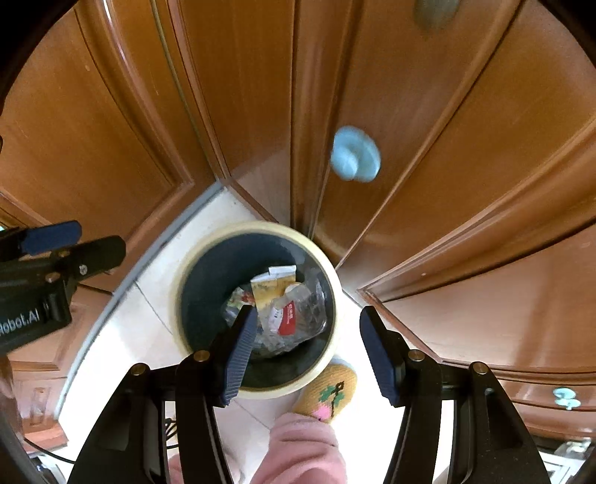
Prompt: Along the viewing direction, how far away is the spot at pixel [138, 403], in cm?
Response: 4.8 centimeters.

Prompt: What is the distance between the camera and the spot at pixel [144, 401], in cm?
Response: 4.9 centimeters.

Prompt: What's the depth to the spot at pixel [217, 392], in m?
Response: 0.064 meters.

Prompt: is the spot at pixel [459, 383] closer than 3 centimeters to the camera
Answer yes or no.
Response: No.

